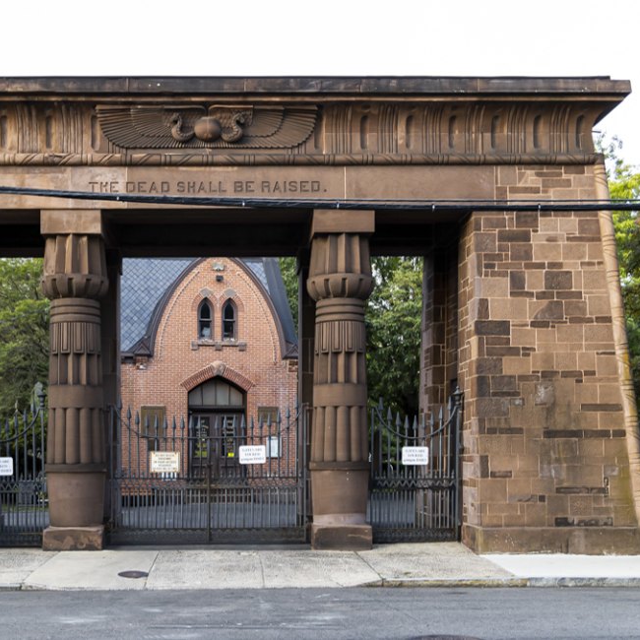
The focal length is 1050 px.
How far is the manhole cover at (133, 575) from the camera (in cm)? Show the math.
Endpoints: (117, 574), (148, 574)
Real size ≈ 39.2 cm
Size in pixels = 148 - 117 = 31 px
Distance from the camera = focal length * real size / size in pixels = 1050 * 39.2 / 31 = 1327.7 cm
